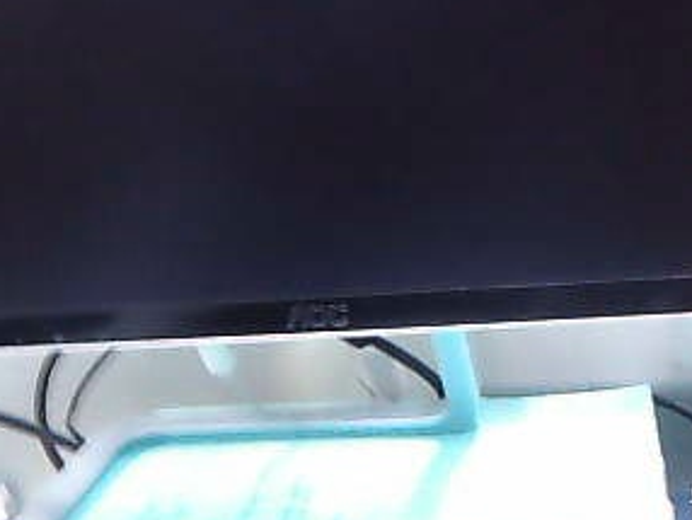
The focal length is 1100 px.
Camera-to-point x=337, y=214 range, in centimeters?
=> 40.8 centimetres
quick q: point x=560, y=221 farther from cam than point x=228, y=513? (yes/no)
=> no
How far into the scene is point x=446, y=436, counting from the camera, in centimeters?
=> 51.0 centimetres
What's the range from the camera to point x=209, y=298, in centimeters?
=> 42.9 centimetres
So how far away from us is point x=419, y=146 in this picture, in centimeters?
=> 39.5 centimetres
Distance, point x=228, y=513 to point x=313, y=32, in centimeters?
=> 20.4 centimetres
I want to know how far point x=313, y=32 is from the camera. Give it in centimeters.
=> 38.9 centimetres
